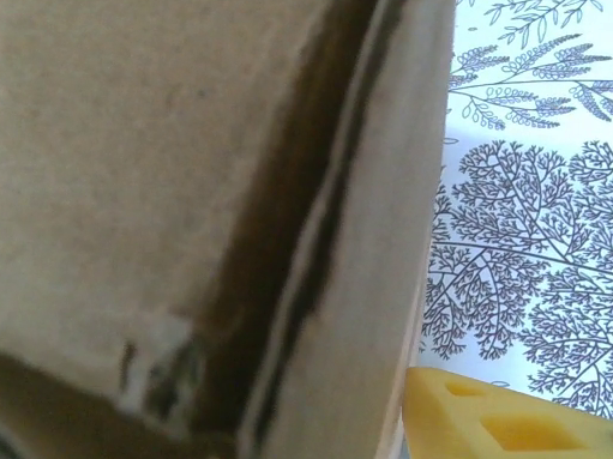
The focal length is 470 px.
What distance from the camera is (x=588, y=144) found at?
0.554 feet

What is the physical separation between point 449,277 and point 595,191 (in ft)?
0.193

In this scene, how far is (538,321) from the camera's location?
16.6 cm

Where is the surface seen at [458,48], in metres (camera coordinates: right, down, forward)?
(0.061, -0.072, 0.186)

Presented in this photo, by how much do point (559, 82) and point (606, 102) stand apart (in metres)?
0.017

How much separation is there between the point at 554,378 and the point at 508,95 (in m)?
0.103

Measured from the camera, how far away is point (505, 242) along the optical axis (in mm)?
173

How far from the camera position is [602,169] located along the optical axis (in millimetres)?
167

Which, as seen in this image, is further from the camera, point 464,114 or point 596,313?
point 464,114

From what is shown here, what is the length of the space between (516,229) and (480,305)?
0.030m

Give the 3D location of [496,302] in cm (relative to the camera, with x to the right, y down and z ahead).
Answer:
(6.8, 2.6, 17.1)

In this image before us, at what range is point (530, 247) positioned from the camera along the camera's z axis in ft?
0.558

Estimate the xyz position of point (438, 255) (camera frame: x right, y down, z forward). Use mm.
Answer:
(50, 10, 179)

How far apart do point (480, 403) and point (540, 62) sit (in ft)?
0.487

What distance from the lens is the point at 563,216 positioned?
0.552 ft

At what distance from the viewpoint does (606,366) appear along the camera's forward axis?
0.522 ft

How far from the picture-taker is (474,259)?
0.175 meters

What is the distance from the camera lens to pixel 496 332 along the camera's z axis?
0.170 meters
